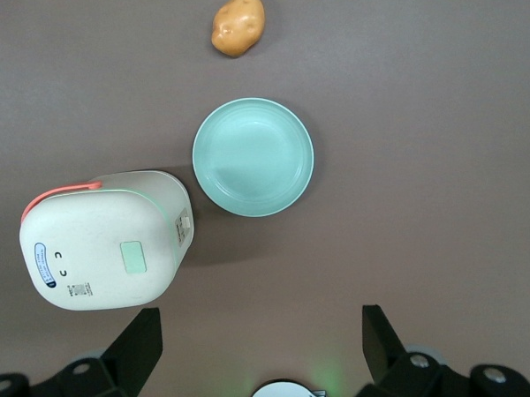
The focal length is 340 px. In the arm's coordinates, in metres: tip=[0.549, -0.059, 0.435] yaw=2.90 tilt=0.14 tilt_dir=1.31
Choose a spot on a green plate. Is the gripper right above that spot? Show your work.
Green plate: pixel (252, 150)
Where the gripper would land: (282, 147)
Gap right in the picture ≈ -0.051 m
Gap up in the picture ≈ -0.003 m
Picture right, in the arm's axes = (cos(yaw), sin(yaw)) = (cos(2.90), sin(2.90)) = (-0.971, 0.239)
Picture up, in the arm's axes = (-sin(yaw), cos(yaw)) = (-0.239, -0.971)
Move = gap right × picture right + gap up × picture up = -0.051 × (-0.971, 0.239) + (-0.003) × (-0.239, -0.971) = (0.050, -0.009) m
Goal = tip + move = (0.549, -0.059) + (0.050, -0.009) = (0.599, -0.068) m
Length of the move = √(0.050² + (-0.009)²) = 0.051 m
Lined up (within 0.02 m)? 0.051 ≥ 0.02, so no
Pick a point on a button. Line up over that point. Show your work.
Button: pixel (132, 251)
Where the gripper would land: (282, 147)
Gap right in the picture ≈ -0.187 m
Gap up in the picture ≈ -0.098 m
Picture right, in the arm's axes = (cos(yaw), sin(yaw)) = (cos(2.90), sin(2.90)) = (-0.971, 0.239)
Picture up, in the arm's axes = (-sin(yaw), cos(yaw)) = (-0.239, -0.971)
Move = gap right × picture right + gap up × picture up = -0.187 × (-0.971, 0.239) + (-0.098) × (-0.239, -0.971) = (0.205, 0.050) m
Goal = tip + move = (0.549, -0.059) + (0.205, 0.050) = (0.754, -0.009) m
Length of the move = √(0.205² + 0.050²) = 0.211 m
Lined up before the move (within 0.02 m)? 0.211 ≥ 0.02, so no
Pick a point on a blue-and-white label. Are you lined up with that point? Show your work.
Blue-and-white label: pixel (40, 247)
Where the gripper would land: (282, 147)
Gap right in the picture ≈ -0.302 m
Gap up in the picture ≈ -0.088 m
Picture right, in the arm's axes = (cos(yaw), sin(yaw)) = (cos(2.90), sin(2.90)) = (-0.971, 0.239)
Picture up, in the arm's axes = (-sin(yaw), cos(yaw)) = (-0.239, -0.971)
Move = gap right × picture right + gap up × picture up = -0.302 × (-0.971, 0.239) + (-0.088) × (-0.239, -0.971) = (0.314, 0.013) m
Goal = tip + move = (0.549, -0.059) + (0.314, 0.013) = (0.863, -0.046) m
Length of the move = √(0.314² + 0.013²) = 0.314 m
Lined up (within 0.02 m)? 0.314 ≥ 0.02, so no
